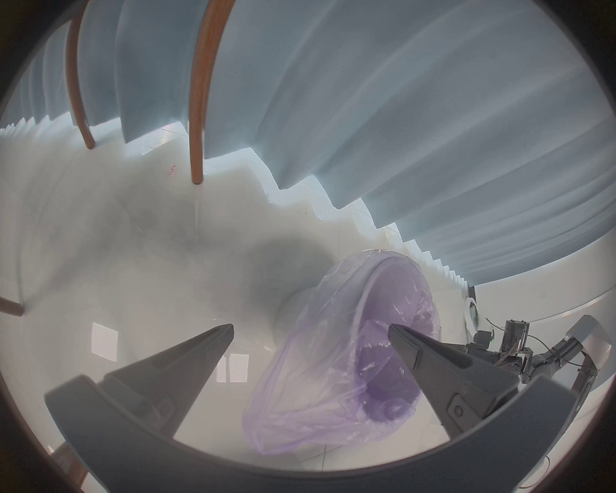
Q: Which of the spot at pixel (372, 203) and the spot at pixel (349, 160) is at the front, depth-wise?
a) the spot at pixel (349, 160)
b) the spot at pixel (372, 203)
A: a
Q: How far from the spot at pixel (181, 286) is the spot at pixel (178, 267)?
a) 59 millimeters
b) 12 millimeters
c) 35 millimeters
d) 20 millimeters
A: c
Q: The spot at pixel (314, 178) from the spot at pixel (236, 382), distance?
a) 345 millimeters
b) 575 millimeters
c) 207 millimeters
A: b
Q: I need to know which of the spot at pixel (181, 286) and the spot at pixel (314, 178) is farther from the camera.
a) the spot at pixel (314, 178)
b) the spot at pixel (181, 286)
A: a
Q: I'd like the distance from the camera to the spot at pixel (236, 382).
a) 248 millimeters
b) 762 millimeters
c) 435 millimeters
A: a
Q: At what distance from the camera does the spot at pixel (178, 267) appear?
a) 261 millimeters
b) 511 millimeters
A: a
